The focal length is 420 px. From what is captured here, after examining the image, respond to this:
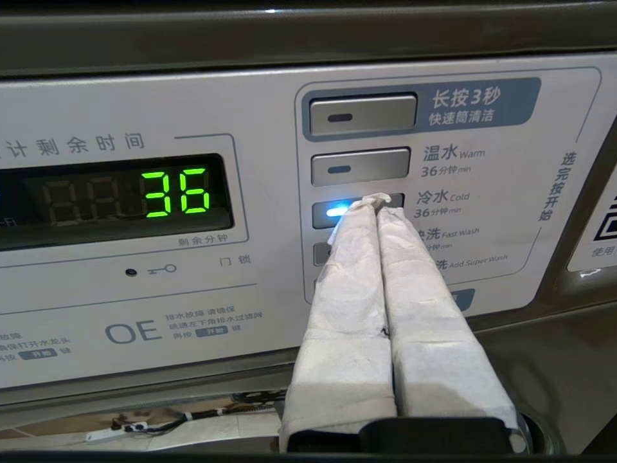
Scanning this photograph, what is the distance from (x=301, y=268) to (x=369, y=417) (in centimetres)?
6.6

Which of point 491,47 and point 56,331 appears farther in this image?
point 56,331

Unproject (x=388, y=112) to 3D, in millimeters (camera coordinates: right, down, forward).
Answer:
(19, -28, 99)

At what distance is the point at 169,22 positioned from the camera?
0.259 feet

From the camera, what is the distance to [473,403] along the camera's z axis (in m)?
0.070

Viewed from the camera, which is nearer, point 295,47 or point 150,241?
point 295,47

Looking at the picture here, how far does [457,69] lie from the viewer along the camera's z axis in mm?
94

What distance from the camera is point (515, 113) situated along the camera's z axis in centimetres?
10.5

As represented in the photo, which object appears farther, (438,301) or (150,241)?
(150,241)

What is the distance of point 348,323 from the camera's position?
0.283 feet

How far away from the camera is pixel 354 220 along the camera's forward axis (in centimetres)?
11.3

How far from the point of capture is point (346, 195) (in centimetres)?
11.4

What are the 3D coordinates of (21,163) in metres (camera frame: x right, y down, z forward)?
(-0.065, -0.015, 0.099)

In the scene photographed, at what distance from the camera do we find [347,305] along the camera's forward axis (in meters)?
0.090

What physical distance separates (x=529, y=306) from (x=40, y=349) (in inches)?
7.26

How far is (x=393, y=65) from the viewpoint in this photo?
0.092 m

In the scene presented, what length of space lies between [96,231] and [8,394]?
88 millimetres

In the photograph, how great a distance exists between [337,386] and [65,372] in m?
0.120

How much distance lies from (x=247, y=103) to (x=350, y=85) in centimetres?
2.3

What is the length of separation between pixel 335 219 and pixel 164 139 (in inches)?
1.94

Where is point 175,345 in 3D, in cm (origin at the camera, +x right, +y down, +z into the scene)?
(-4.6, 4.0, 14.8)
